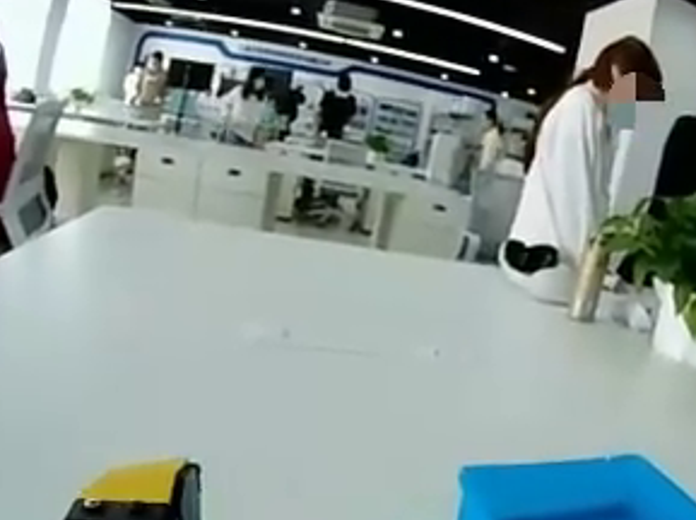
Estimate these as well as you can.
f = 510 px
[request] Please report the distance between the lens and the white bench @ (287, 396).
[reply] Approximately 51.2 cm
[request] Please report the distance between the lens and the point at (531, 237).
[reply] Approximately 128.0 cm
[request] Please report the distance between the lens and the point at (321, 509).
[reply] Approximately 35.4 cm
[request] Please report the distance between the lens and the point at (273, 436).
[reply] Approximately 43.6 cm
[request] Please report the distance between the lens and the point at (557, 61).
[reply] Approximately 452.8 cm
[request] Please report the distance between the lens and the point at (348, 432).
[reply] Approximately 46.2 cm
